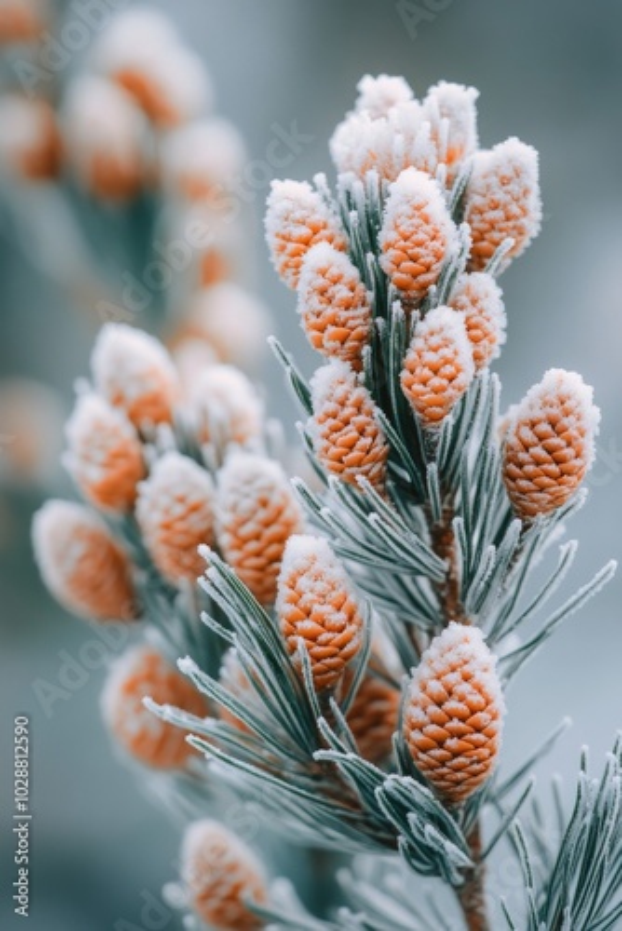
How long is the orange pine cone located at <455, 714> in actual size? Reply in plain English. It comes to about 3.5 cm.
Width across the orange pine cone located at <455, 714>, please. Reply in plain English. About 1.9 cm across.
